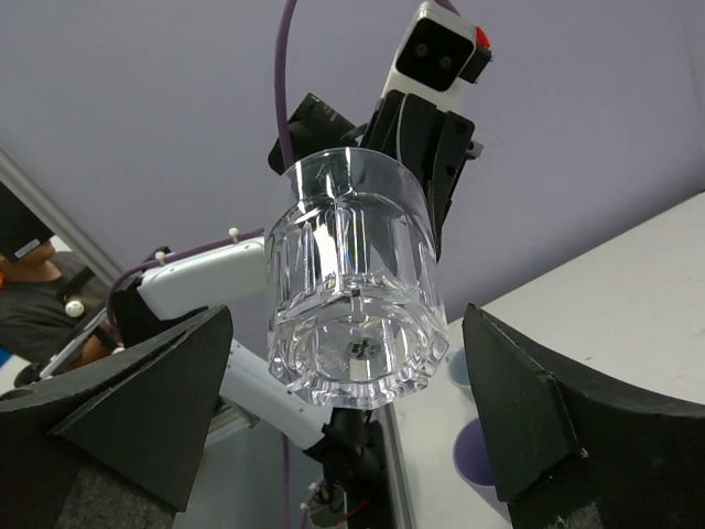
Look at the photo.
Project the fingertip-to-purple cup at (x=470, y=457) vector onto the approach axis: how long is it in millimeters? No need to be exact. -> For the fingertips to be even with the purple cup at (x=470, y=457), the arm must advance 58 mm.
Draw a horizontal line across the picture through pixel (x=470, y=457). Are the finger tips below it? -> No.
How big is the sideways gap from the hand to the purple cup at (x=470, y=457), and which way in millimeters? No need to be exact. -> Measured left/right from the fingertips, the purple cup at (x=470, y=457) sits 126 mm to the right.
